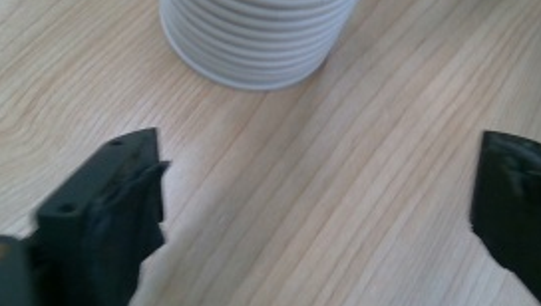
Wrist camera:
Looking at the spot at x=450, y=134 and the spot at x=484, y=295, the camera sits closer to the spot at x=484, y=295.
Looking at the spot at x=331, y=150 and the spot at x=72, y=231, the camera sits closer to the spot at x=72, y=231.
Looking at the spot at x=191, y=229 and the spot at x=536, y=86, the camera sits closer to the spot at x=191, y=229.
